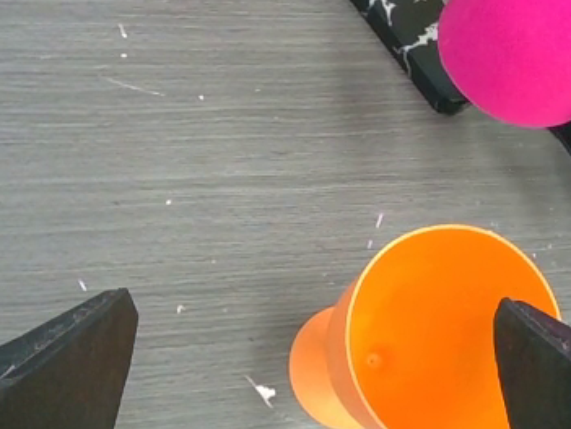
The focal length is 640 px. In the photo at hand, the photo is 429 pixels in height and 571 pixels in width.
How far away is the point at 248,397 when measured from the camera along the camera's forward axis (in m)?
0.36

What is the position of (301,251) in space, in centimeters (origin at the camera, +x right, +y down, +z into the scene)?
(1.0, 2.3, 39.4)

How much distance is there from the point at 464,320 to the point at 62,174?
0.25 meters

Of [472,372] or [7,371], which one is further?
[472,372]

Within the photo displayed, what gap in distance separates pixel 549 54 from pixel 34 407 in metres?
0.22

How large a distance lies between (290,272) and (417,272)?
0.13 metres

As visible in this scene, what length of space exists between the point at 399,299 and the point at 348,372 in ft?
0.28

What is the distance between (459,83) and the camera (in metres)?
0.28

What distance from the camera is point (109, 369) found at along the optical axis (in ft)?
0.44

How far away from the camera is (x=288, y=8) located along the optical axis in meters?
0.44

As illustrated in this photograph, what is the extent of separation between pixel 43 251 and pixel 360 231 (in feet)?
0.62

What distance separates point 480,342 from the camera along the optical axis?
26.2 centimetres

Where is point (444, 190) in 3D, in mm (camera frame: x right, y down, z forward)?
(106, -16, 418)

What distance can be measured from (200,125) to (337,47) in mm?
110

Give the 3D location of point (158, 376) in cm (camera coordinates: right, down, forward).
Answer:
(-7.1, 9.2, 36.2)

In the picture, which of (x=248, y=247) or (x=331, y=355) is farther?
(x=248, y=247)

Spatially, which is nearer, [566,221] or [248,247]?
[248,247]

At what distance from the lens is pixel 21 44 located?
409mm

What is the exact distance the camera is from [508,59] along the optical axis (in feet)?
0.83

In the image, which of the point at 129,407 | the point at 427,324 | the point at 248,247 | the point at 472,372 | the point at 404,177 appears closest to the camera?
the point at 472,372

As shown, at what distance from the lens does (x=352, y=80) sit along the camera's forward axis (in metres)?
0.43

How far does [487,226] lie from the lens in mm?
415

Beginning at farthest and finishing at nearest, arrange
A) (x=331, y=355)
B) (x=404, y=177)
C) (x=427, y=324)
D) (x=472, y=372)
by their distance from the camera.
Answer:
(x=404, y=177) > (x=427, y=324) > (x=472, y=372) > (x=331, y=355)
